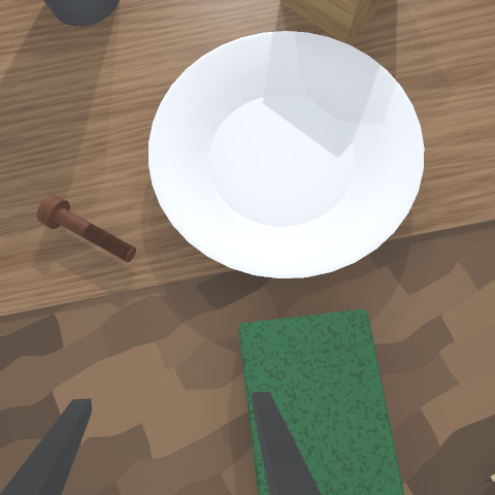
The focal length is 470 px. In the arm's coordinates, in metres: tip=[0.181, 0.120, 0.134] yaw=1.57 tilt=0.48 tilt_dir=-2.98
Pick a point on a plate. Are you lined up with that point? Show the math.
Plate: at (286, 155)
Spot straight below the gripper: (209, 391)
Offset right in the image ≈ 0.052 m
Offset up in the image ≈ 0.134 m
Image right, in the arm's axes = (cos(yaw), sin(yaw)) = (cos(1.57), sin(1.57)) = (0.001, 1.000)
Image up, in the arm's axes = (-sin(yaw), cos(yaw)) = (-1.000, 0.001)
Move = offset right × image right + offset up × image up = 0.052 × (0.001, 1.000) + 0.134 × (-1.000, 0.001) = (-0.134, 0.052) m
Goal = tip + move = (0.181, 0.120) + (-0.134, 0.052) = (0.047, 0.172) m
Length of the move = √((-0.134)² + 0.052²) = 0.144 m
Lined up (within 0.02 m)? 0.144 ≥ 0.02, so no
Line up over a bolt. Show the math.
Bolt: at (61, 217)
Spot straight below the gripper: (209, 391)
Offset right in the image ≈ -0.081 m
Offset up in the image ≈ 0.100 m
Image right, in the arm's axes = (cos(yaw), sin(yaw)) = (cos(1.57), sin(1.57)) = (0.001, 1.000)
Image up, in the arm's axes = (-sin(yaw), cos(yaw)) = (-1.000, 0.001)
Move = offset right × image right + offset up × image up = -0.081 × (0.001, 1.000) + 0.100 × (-1.000, 0.001) = (-0.100, -0.081) m
Goal = tip + move = (0.181, 0.120) + (-0.100, -0.081) = (0.081, 0.039) m
Length of the move = √((-0.100)² + (-0.081)²) = 0.129 m
Lined up already (within 0.02 m)? 0.129 ≥ 0.02, so no
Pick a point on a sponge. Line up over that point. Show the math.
Sponge: at (324, 399)
Spot straight below the gripper: (209, 391)
Offset right in the image ≈ 0.057 m
Offset up in the image ≈ -0.006 m
Image right, in the arm's axes = (cos(yaw), sin(yaw)) = (cos(1.57), sin(1.57)) = (0.001, 1.000)
Image up, in the arm's axes = (-sin(yaw), cos(yaw)) = (-1.000, 0.001)
Move = offset right × image right + offset up × image up = 0.057 × (0.001, 1.000) + (-0.006) × (-1.000, 0.001) = (0.006, 0.057) m
Goal = tip + move = (0.181, 0.120) + (0.006, 0.057) = (0.187, 0.177) m
Length of the move = √(0.006² + 0.057²) = 0.057 m
Lined up already (within 0.02 m)? 0.057 ≥ 0.02, so no
